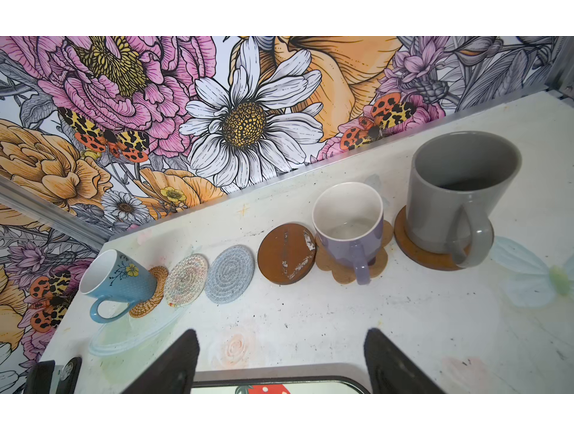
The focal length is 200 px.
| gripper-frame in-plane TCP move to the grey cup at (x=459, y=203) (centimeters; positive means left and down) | [-16.7, -2.1] |
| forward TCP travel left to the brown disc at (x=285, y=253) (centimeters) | 23.3 |
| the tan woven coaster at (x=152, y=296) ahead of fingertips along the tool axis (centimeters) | 26.4 |
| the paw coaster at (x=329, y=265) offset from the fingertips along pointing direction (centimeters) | 19.6 |
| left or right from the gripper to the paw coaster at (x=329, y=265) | right |
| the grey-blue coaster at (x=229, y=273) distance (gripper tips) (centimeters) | 30.7 |
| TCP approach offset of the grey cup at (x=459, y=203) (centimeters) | 11.0 |
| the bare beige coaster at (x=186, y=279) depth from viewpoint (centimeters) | 41.9 |
